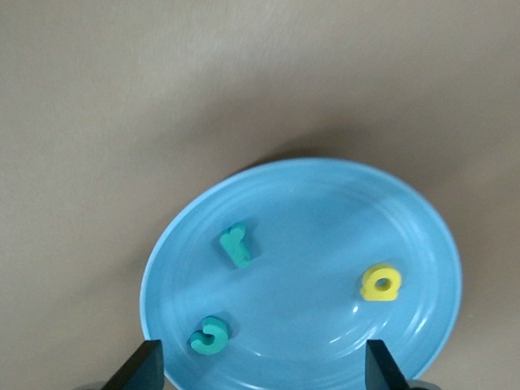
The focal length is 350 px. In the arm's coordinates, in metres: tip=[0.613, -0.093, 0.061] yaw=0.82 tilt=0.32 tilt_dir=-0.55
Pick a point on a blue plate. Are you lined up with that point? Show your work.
Blue plate: pixel (323, 219)
Where the gripper would land: (264, 274)
Gap right in the picture ≈ 0.038 m
Gap up in the picture ≈ 0.035 m
Picture right, in the arm's axes = (cos(yaw), sin(yaw)) = (cos(0.82), sin(0.82)) = (0.682, 0.731)
Picture up, in the arm's axes = (-sin(yaw), cos(yaw)) = (-0.731, 0.682)
Move = gap right * picture right + gap up * picture up = 0.038 * (0.682, 0.731) + 0.035 * (-0.731, 0.682) = (0.000, 0.052) m
Goal = tip + move = (0.613, -0.093) + (0.000, 0.052) = (0.613, -0.041) m
Length of the move = sqrt(0.000^2 + 0.052^2) = 0.052 m
Lined up (within 0.02 m)? 0.052 >= 0.02, so no
